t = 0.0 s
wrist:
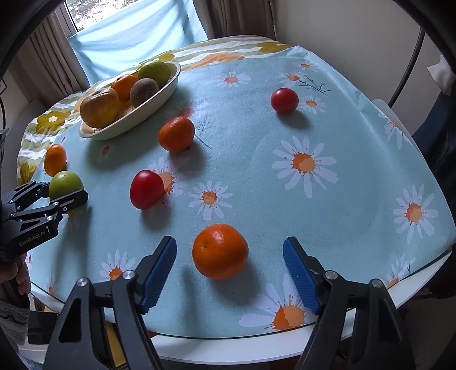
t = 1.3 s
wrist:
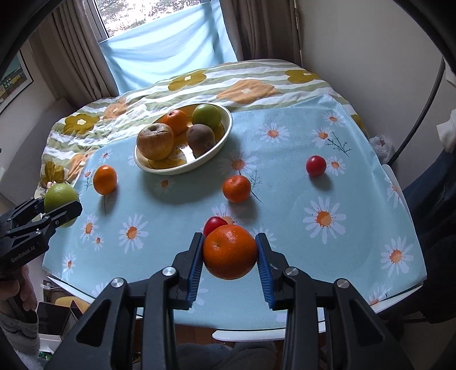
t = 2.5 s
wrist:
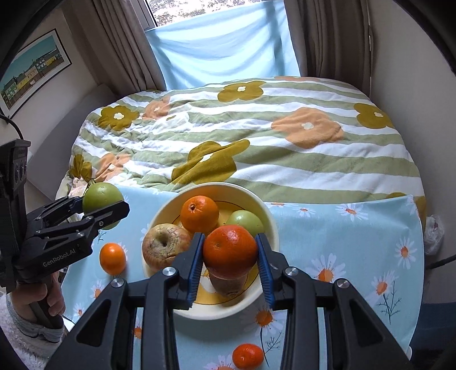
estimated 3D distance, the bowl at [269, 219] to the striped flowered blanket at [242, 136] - 514 millimeters.
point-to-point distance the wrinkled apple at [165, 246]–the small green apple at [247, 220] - 107 millimeters.
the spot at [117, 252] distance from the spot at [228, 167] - 419 millimeters.
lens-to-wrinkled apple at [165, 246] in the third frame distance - 205 millimeters.
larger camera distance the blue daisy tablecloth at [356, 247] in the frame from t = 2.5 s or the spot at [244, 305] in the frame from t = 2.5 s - The blue daisy tablecloth at [356, 247] in the frame from t = 2.5 s.
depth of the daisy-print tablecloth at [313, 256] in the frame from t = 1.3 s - 187 millimeters.
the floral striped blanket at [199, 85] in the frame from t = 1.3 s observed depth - 865 millimeters.
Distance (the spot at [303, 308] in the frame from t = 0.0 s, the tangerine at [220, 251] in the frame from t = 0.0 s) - 74 millimeters.
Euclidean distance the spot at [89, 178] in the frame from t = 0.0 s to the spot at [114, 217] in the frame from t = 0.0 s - 95 millimeters.
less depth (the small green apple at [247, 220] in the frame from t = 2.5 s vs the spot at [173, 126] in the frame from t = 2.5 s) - The small green apple at [247, 220] in the frame from t = 2.5 s.
